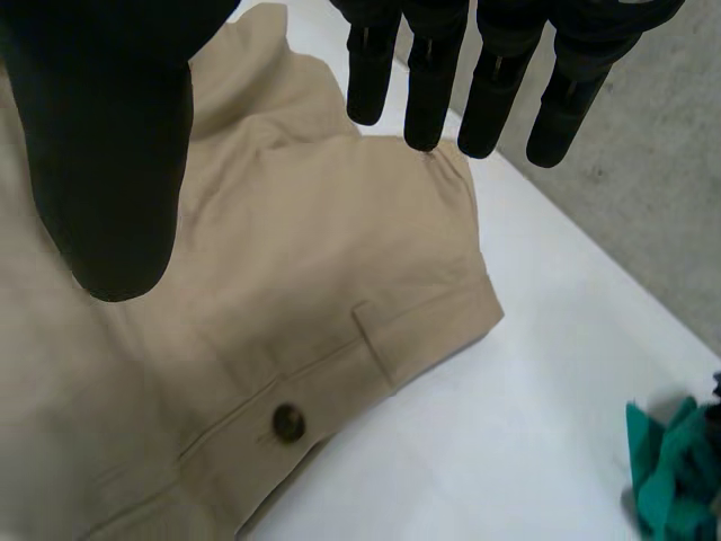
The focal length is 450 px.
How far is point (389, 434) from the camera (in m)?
0.269
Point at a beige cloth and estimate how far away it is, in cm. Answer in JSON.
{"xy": [323, 278], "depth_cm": 31.9}
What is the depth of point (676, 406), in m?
0.460
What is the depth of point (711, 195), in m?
0.577
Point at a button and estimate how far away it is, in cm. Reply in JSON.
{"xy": [288, 423], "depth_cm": 24.3}
